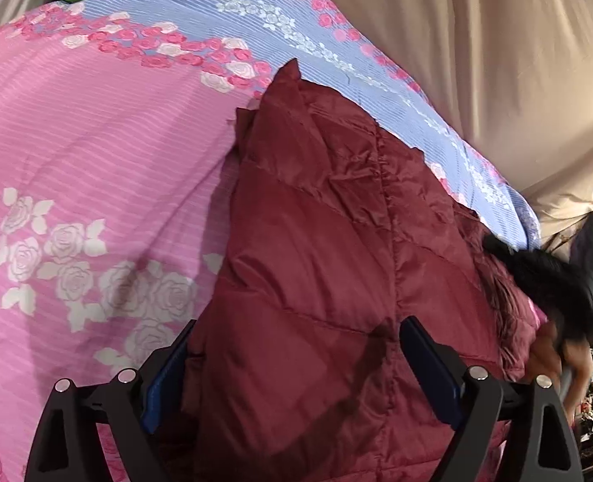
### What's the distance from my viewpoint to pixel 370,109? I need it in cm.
Its depth is about 37.8cm.

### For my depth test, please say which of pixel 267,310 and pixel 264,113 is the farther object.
Pixel 264,113 is further away.

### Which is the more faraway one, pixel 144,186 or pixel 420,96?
Pixel 420,96 is the more distant one.

